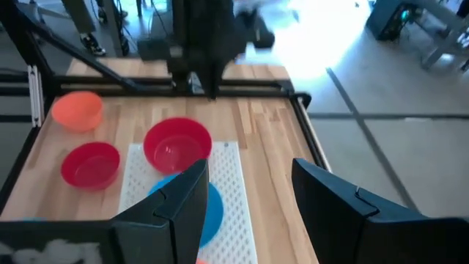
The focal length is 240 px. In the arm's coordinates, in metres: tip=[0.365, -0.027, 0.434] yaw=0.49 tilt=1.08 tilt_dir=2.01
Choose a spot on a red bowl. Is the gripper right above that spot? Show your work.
Red bowl: at (178, 139)
Going straight down, the gripper lands: below the picture
Error right in the picture ~ -0.094 m
Error up in the picture ~ 0.237 m
Picture right, in the arm's axes = (cos(yaw), sin(yaw)) = (cos(0.49), sin(0.49)) = (0.882, 0.471)
Picture up, in the arm's axes = (-sin(yaw), cos(yaw)) = (-0.471, 0.882)
Move = error right * picture right + error up * picture up = -0.094 * (0.882, 0.471) + 0.237 * (-0.471, 0.882) = (-0.195, 0.165) m
Goal = tip + move = (0.365, -0.027) + (-0.195, 0.165) = (0.170, 0.138) m
Distance to move = sqrt((-0.195)**2 + 0.165**2) = 0.255 m
Lined up (within 0.02 m)? 0.255 >= 0.02, so no
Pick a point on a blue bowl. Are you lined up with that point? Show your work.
Blue bowl: at (214, 215)
Going straight down, the gripper lands: below the picture
Error right in the picture ~ -0.014 m
Error up in the picture ~ 0.088 m
Picture right, in the arm's axes = (cos(yaw), sin(yaw)) = (cos(0.49), sin(0.49)) = (0.882, 0.471)
Picture up, in the arm's axes = (-sin(yaw), cos(yaw)) = (-0.471, 0.882)
Move = error right * picture right + error up * picture up = -0.014 * (0.882, 0.471) + 0.088 * (-0.471, 0.882) = (-0.054, 0.071) m
Goal = tip + move = (0.365, -0.027) + (-0.054, 0.071) = (0.311, 0.044) m
Distance to move = sqrt((-0.054)**2 + 0.071**2) = 0.089 m
Lined up (within 0.02 m)? 0.089 >= 0.02, so no
